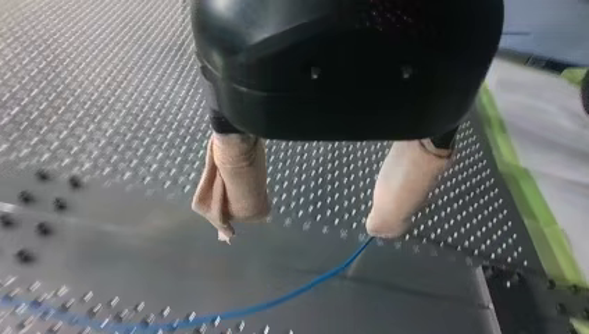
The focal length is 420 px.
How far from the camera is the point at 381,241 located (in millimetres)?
447

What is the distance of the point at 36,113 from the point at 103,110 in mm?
67

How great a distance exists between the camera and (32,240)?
352 mm

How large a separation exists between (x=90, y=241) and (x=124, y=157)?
112mm

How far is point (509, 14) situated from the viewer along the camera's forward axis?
106.2cm

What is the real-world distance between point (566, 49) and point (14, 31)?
112.0 cm

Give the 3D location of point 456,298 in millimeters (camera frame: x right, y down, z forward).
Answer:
(154, 116, 416)

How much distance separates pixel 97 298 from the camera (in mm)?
329

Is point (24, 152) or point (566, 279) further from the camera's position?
point (566, 279)

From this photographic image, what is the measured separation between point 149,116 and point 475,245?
1.338 ft

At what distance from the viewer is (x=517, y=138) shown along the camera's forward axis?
69.0 cm

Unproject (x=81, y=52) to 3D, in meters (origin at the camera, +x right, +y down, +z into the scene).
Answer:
(-0.294, -0.172, 0.571)

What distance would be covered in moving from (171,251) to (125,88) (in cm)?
26.1

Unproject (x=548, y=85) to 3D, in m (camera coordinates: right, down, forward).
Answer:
(0.533, -0.203, 0.908)

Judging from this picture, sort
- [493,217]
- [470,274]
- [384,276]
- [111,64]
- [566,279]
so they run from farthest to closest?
[111,64], [493,217], [566,279], [470,274], [384,276]

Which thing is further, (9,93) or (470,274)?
(9,93)

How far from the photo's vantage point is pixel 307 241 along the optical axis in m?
0.422

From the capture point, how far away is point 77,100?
49.7 cm

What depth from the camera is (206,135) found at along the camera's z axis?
50.5 centimetres

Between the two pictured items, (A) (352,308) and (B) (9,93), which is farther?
(B) (9,93)

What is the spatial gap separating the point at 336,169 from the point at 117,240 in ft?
0.856

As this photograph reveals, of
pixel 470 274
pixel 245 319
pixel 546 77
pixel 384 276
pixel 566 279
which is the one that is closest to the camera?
pixel 245 319

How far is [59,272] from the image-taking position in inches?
13.26
